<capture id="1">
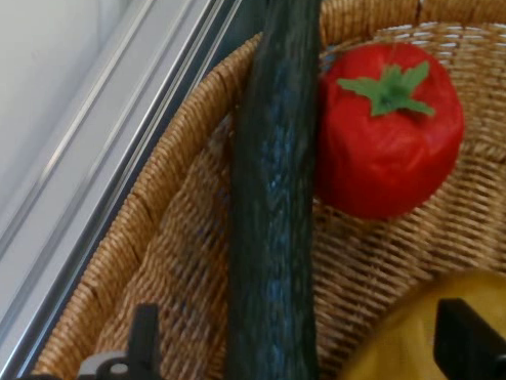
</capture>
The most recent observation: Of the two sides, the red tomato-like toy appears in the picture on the right.
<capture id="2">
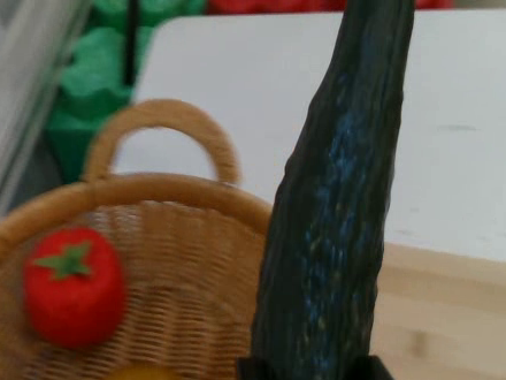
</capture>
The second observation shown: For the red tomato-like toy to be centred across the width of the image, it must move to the right.
